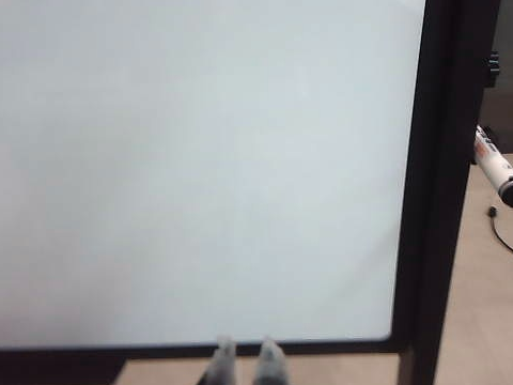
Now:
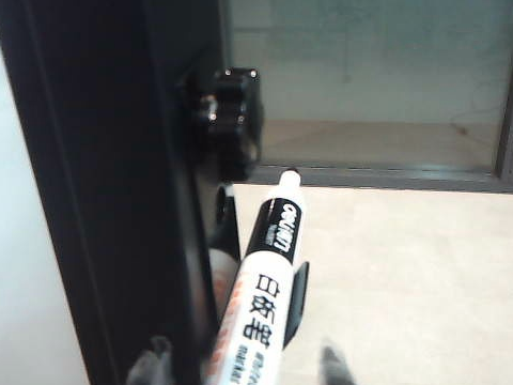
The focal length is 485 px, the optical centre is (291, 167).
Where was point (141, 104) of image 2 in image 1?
[480, 67]
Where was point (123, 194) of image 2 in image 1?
[466, 95]
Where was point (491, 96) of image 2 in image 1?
hidden
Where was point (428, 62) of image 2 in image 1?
hidden
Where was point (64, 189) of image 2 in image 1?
[444, 96]
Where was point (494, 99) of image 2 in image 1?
hidden
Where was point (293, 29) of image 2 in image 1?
hidden
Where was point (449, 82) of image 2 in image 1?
hidden
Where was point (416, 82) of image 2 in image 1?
hidden
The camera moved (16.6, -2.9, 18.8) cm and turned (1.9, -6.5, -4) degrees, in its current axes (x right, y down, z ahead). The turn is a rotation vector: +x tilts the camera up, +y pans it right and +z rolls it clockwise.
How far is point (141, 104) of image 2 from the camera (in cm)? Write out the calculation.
Same point in image 1: (480, 67)
Lens distortion: small
Without the rotation = (480, 67) rotated by (-1.9, 6.5, 4) degrees = (552, 95)
Disparity in x = 552 - 141 = 411 px
Pixels from centre = 552 - 291 = 261 px
Depth = (focal length * move right - pixels from centre * move ahead) / disparity = (485 * 16.6 - 261 * 18.8) / 411 = (8051 - 4906.8) / 411 = 3144.2 / 411 = 7.7 cm
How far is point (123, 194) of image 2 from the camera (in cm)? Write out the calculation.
Same point in image 1: (466, 95)
Lens distortion: small
Without the rotation = (466, 95) rotated by (-1.9, 6.5, 4) degrees = (535, 123)
Disparity in x = 535 - 123 = 412 px
Pixels from centre = 535 - 291 = 244 px
Depth = (focal length * move right - pixels from centre * move ahead) / disparity = (485 * 16.6 - 244 * 18.8) / 412 = (8051 - 4587.2) / 412 = 3463.8 / 412 = 8.4 cm
